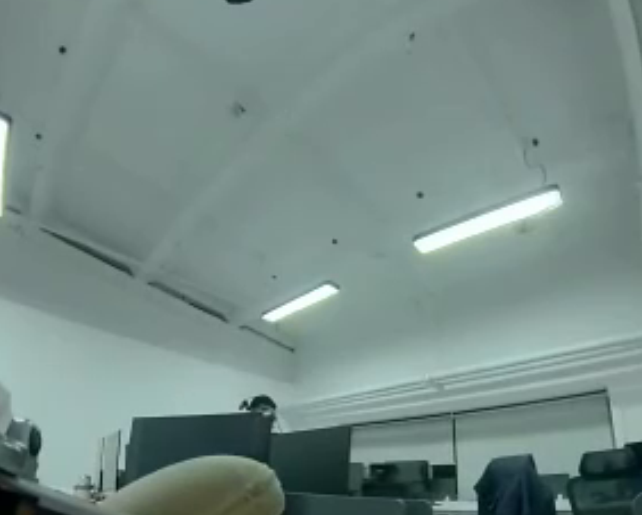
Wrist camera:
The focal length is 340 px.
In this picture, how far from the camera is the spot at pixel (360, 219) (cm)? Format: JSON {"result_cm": 343}
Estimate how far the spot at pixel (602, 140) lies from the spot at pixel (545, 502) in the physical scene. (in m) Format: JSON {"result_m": 2.57}
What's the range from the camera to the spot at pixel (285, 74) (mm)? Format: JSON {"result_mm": 2406}
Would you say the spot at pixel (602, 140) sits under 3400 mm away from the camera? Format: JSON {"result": true}
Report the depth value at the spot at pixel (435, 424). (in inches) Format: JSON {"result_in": 137}
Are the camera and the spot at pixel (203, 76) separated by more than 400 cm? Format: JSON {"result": false}
